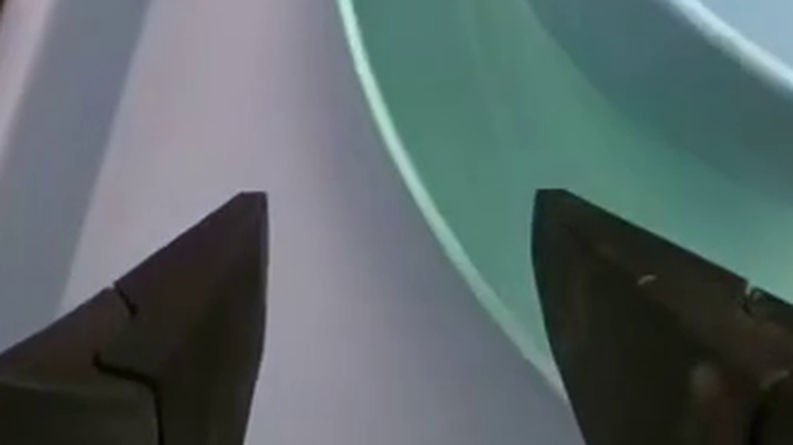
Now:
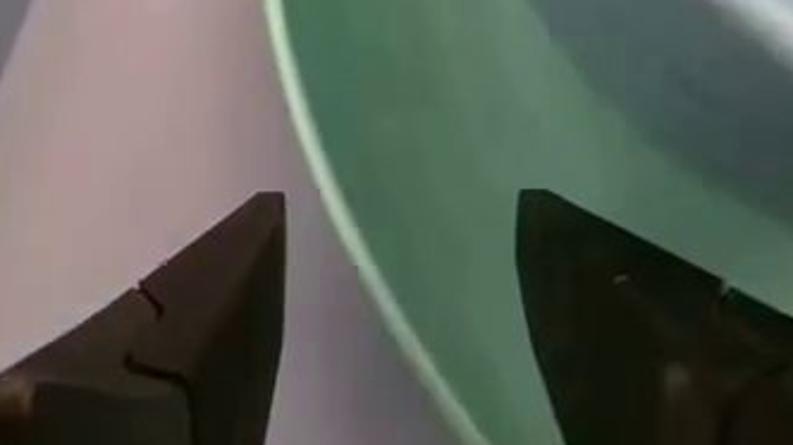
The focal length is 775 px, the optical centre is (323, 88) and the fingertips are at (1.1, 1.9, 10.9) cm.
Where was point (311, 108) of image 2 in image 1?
[380, 90]
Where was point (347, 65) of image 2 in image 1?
[414, 70]
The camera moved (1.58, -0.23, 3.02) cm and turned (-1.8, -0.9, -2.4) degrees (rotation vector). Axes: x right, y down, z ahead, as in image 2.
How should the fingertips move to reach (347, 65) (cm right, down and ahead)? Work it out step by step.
Same point in image 1: (414, 70)
Lens distortion: small
Corrected for the turn = (414, 70) rotated by (1.8, 0.9, 2.4) degrees = (428, 50)
Disparity in x = 428 - 347 = 81 px
Pixels from centre = 428 - 323 = 105 px
Depth = (focal length * move right - pixels from centre * move ahead) / disparity = (775 * 1.58 - 105 * 3.02) / 81 = (1224.5 - 317.1) / 81 = 907.4 / 81 = 11.2 cm
Right of the camera = (x - centre x) * depth / focal length = (347 - 323) * 11.2 / 775 = 0.3 cm
Down from the camera = (y - centre y) * depth / focal length = (65 - 88) * 11.2 / 775 = -0.3 cm
Offset = (right, down, depth) - fingertips = (0.3, -0.3, 11.2) - (1.1, 1.9, 10.9) = (-0.8, -2.2, 0.3) cm
Would closing now pinch that exact spot? no
